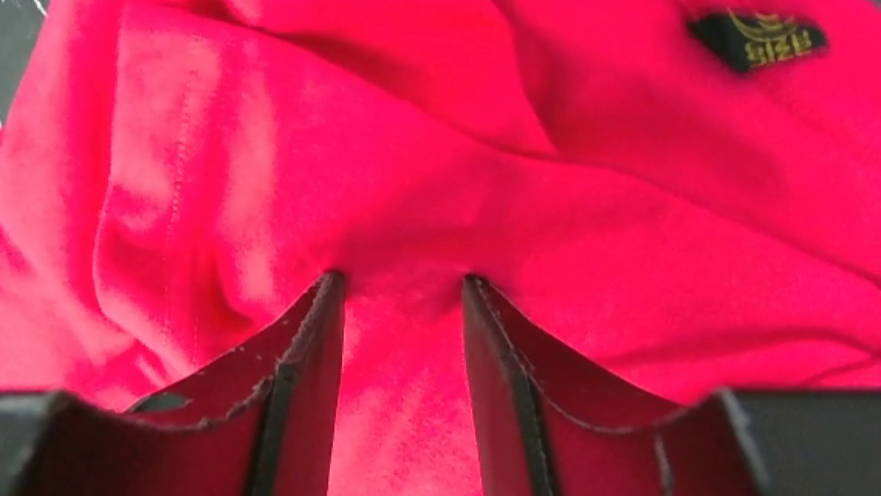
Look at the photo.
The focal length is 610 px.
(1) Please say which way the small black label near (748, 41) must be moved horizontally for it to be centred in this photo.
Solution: Left.
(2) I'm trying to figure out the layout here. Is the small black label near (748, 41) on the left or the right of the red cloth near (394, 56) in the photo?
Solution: Right.
